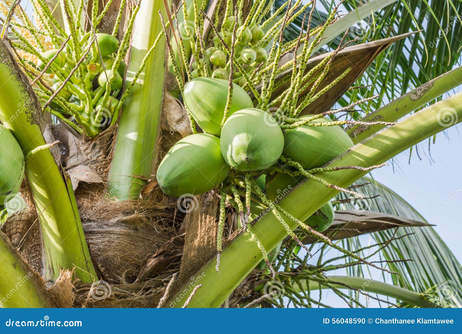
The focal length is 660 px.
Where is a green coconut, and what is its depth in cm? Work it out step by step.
Pixel: (193, 166)
Edge pixels: (160, 186), (219, 149)
Size in the image = sqrt((219 - 160)^2 + (186 - 149)^2) = 70 px
Actual size: about 21.2 cm
Depth = focal length * actual size / size in the image = 660 * 21.2 / 70 = 199.9 cm
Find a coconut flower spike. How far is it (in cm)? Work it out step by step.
Pixel: (248, 230)
Edge pixels: (231, 186), (274, 277)
Size in the image = sqrt((274 - 231)^2 + (277 - 186)^2) = 101 px
Actual size: about 29.4 cm
Depth = focal length * actual size / size in the image = 660 * 29.4 / 101 = 192.1 cm
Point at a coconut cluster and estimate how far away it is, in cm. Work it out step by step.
Pixel: (244, 146)
Edge pixels: (173, 145), (345, 150)
Size in the image = sqrt((345 - 173)^2 + (150 - 145)^2) = 172 px
Actual size: about 52.8 cm
Depth = focal length * actual size / size in the image = 660 * 52.8 / 172 = 202.6 cm
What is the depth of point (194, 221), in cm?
212.5
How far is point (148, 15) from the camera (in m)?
2.46
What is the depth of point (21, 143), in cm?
199.1
